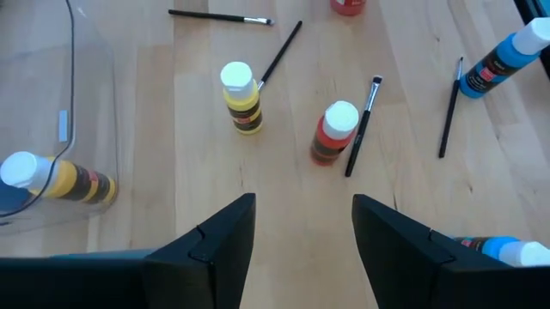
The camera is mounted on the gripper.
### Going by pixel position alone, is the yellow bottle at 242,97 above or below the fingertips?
Above

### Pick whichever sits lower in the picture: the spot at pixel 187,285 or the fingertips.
The spot at pixel 187,285

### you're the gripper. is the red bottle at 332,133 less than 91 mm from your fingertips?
No

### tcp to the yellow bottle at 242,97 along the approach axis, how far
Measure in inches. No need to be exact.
About 6 in

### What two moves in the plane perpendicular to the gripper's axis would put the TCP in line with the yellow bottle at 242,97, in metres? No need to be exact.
Left by 0.04 m, up by 0.02 m

